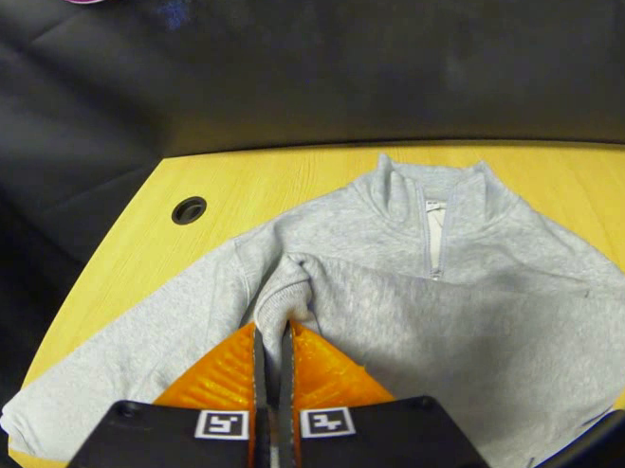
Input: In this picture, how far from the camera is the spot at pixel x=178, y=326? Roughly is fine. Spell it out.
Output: Twenty-six centimetres
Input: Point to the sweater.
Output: x=480, y=326
